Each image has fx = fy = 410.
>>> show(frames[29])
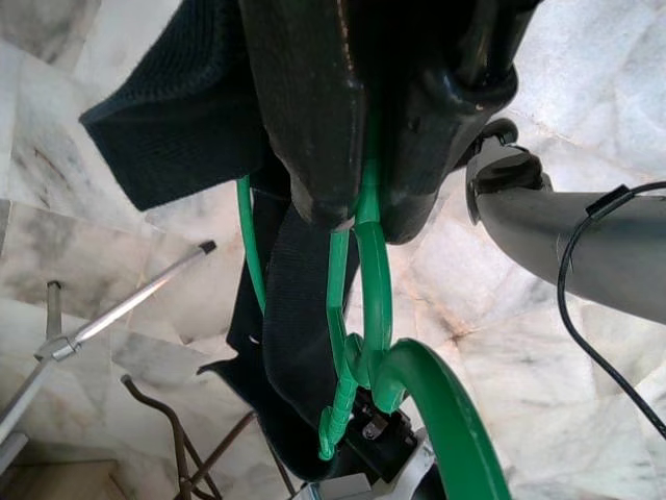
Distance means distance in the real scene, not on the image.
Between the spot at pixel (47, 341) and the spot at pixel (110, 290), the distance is twenty-seven centimetres.
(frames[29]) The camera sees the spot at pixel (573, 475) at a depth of one hundred thirty-two centimetres.
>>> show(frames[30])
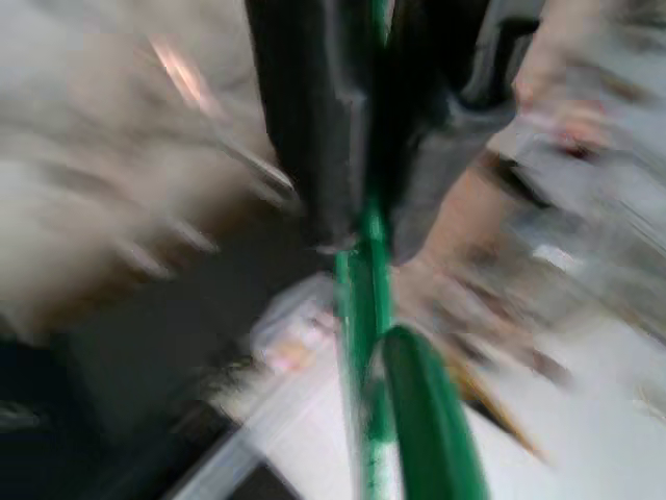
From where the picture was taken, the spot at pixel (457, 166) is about seven centimetres away.
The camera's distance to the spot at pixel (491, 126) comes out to six centimetres.
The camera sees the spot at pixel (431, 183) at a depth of seven centimetres.
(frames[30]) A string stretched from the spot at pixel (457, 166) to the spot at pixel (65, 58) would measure one hundred eight centimetres.
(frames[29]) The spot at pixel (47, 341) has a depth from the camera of eighty-two centimetres.
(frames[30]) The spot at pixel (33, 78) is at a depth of eighty-five centimetres.
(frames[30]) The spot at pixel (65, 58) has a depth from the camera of eighty-seven centimetres.
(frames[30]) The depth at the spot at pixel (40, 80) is eighty-six centimetres.
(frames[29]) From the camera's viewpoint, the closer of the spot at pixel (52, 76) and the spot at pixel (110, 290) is the spot at pixel (52, 76).
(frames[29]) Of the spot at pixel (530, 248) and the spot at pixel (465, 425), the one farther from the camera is the spot at pixel (530, 248).
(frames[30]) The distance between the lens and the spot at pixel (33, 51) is eighty-three centimetres.
